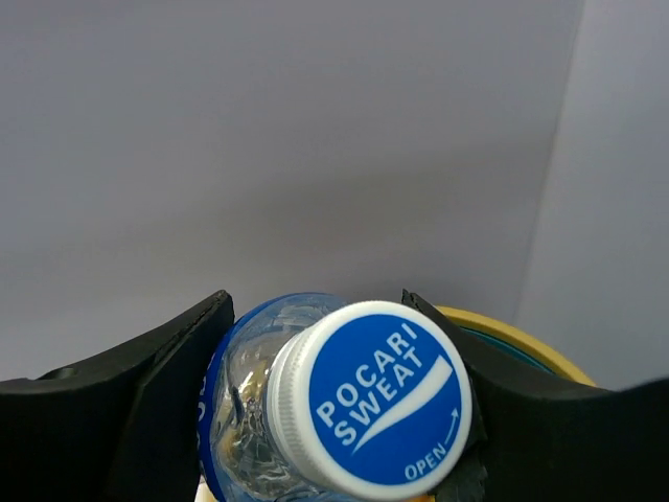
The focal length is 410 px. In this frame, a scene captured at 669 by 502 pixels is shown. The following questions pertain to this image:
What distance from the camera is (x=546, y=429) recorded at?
5.2 cm

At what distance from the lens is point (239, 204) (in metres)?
0.332

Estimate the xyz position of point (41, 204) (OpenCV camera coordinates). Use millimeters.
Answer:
(-215, -39, 296)

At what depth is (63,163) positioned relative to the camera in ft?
0.935

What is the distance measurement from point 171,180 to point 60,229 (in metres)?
0.094

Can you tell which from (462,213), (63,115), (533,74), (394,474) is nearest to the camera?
(394,474)

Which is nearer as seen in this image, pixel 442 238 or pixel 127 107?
pixel 127 107

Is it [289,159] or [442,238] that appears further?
[442,238]

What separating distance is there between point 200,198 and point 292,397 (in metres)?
0.283

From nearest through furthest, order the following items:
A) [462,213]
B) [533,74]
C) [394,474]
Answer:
[394,474]
[533,74]
[462,213]

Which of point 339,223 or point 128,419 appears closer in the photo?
point 128,419

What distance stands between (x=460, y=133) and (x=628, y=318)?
20.8cm

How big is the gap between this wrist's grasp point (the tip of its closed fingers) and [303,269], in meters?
0.231

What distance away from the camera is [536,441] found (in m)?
0.055

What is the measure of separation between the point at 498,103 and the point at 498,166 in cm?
5.7

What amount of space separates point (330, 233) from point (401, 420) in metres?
0.301

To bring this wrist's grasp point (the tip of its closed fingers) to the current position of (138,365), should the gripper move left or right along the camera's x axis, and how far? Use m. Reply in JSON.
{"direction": "left", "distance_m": 0.033}

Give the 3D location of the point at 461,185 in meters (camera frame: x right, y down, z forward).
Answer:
(0.114, -0.065, 0.369)

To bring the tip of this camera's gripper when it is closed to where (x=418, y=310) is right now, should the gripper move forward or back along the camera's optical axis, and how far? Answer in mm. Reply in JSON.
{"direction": "back", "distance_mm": 27}

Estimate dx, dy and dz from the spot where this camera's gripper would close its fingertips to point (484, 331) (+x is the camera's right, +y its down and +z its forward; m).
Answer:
(0.120, 0.040, 0.162)

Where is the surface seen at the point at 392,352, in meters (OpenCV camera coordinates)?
(0.010, 0.017, 0.072)

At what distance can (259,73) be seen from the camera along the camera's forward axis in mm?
284

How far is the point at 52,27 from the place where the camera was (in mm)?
244

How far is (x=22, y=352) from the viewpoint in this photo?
35.9 centimetres

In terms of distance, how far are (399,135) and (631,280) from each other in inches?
8.67

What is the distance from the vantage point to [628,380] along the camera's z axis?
351mm

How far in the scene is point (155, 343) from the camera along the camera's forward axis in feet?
0.311
